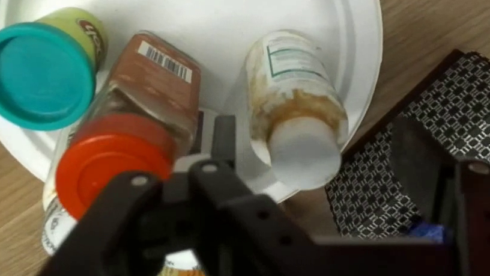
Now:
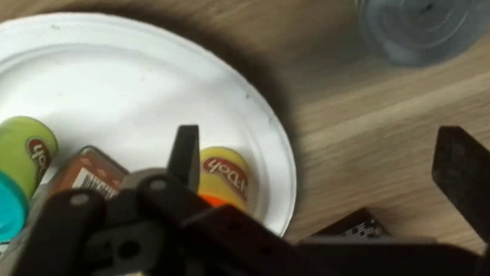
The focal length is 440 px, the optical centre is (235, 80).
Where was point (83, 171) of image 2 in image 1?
[144, 44]
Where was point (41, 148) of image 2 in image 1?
[93, 30]
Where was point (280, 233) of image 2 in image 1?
[372, 87]
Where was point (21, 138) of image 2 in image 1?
[70, 17]
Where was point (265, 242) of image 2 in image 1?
on the gripper
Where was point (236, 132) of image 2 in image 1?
out of view
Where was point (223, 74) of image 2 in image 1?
out of view
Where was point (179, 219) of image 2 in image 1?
on the gripper
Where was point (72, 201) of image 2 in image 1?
on the gripper
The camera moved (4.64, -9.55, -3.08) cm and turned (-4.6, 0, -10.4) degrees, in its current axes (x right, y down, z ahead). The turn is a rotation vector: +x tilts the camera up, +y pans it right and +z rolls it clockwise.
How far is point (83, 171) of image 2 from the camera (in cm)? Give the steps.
Same point in image 1: (144, 44)
Lens distortion: small
Corrected for the turn = (144, 44) rotated by (4.6, 0, 10.4) degrees = (154, -8)
Disparity in y = -8 - 171 = -179 px
Pixels from centre = -8 - 80 = -88 px
Depth = (focal length · move down - pixels from centre · move ahead) / disparity = (440 · (-9.55) - (-88) · (-3.08)) / (-179) = (-4202 - 271.04) / (-179) = -4473.04 / (-179) = 25.0 cm
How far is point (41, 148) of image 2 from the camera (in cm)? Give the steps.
Same point in image 1: (93, 30)
Lens distortion: small
Corrected for the turn = (93, 30) rotated by (4.6, 0, 10.4) degrees = (106, -31)
Disparity in y = -31 - 148 = -179 px
Pixels from centre = -31 - 80 = -111 px
Depth = (focal length · move down - pixels from centre · move ahead) / disparity = (440 · (-9.55) - (-111) · (-3.08)) / (-179) = (-4202 - 341.88) / (-179) = -4543.88 / (-179) = 25.4 cm
